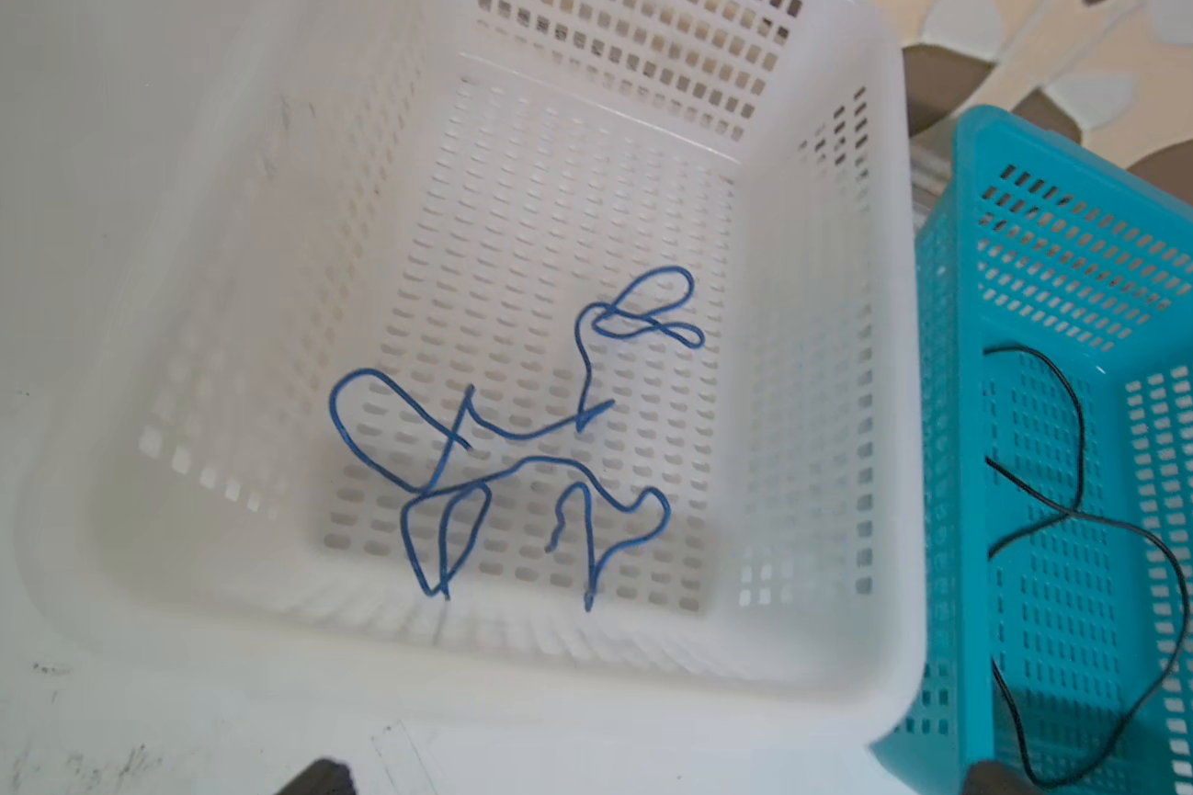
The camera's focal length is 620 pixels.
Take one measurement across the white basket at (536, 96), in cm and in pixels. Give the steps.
Physical size ≈ 27.0 cm
Opposite edges: (133, 271), (916, 336)
Size in pixels = sqrt((916 - 133)^2 + (336 - 271)^2) = 786 px
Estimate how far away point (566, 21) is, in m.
0.350
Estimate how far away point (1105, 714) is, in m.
0.363
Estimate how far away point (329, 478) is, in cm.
26.7
